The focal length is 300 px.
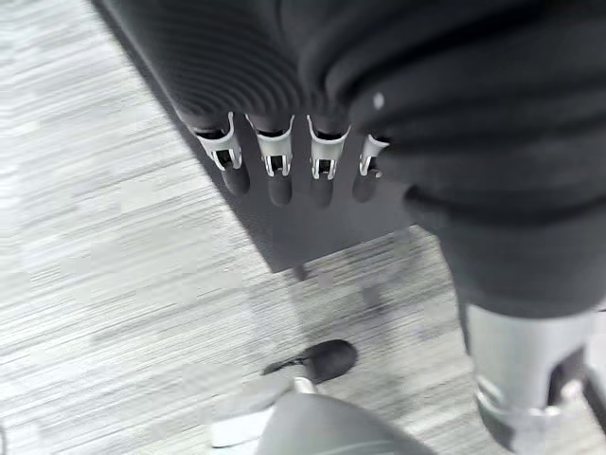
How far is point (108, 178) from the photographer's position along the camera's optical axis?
0.737 m

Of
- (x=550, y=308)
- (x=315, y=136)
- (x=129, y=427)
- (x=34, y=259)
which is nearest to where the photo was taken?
(x=550, y=308)

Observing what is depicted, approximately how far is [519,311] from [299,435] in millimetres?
154

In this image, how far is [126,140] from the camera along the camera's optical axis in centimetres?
77.3

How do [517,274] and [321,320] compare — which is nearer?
[517,274]

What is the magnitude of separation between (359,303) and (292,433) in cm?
45.7

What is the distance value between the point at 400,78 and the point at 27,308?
0.870m

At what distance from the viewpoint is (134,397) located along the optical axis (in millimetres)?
579

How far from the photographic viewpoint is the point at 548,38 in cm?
3.7

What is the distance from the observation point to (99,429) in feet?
1.848

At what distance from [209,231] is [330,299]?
316 mm

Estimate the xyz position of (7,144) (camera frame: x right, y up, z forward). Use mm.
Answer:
(-800, 262, 779)

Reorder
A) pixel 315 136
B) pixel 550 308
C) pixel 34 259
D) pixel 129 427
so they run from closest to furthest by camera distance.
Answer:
pixel 550 308
pixel 315 136
pixel 129 427
pixel 34 259

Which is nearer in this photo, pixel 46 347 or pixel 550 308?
pixel 550 308

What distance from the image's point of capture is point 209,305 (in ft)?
2.068

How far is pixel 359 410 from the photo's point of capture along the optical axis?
18.9 cm

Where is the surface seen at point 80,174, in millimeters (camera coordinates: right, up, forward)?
(-568, 171, 742)

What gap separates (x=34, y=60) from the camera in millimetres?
876

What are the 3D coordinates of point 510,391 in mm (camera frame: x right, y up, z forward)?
(65, -48, 96)

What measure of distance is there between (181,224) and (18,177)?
0.454 meters

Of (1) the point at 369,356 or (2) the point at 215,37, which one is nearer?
(2) the point at 215,37

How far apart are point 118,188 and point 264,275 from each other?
42.6 centimetres

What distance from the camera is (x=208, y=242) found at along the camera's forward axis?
2.216 feet
